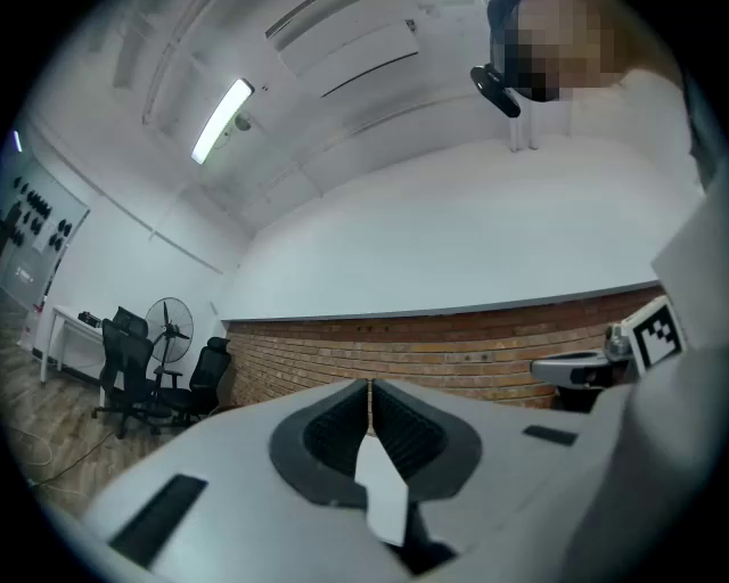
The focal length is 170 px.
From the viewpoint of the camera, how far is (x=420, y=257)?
3.165 feet

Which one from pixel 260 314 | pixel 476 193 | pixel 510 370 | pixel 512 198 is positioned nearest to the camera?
pixel 510 370

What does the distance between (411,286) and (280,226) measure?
226.3 cm

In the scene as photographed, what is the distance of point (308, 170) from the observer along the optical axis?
5.711 feet

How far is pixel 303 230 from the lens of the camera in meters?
1.838

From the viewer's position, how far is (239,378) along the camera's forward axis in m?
1.529

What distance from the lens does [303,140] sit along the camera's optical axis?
1433mm

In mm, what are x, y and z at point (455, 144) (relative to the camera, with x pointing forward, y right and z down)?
(1276, 873, -1468)

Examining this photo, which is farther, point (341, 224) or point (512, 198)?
point (341, 224)

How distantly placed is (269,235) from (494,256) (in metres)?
2.815

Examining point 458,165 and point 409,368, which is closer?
point 409,368

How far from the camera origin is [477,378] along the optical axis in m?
0.678

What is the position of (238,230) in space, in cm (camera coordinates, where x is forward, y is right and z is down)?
(257.7, -231.8, -110.3)

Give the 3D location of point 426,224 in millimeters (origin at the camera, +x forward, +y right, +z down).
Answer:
(1048, 390, -438)

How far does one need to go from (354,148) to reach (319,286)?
1507 millimetres

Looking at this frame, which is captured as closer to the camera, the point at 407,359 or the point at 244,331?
the point at 407,359

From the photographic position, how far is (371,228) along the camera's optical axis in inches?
50.61

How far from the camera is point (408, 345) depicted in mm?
919

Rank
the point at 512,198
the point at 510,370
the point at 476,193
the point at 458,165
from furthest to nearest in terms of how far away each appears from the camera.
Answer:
the point at 458,165 → the point at 476,193 → the point at 512,198 → the point at 510,370

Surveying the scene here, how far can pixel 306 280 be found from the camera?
138.7 cm

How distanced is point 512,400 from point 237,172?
3474 millimetres

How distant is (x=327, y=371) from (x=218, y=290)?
2.430m

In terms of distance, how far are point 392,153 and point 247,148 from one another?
5.750 feet
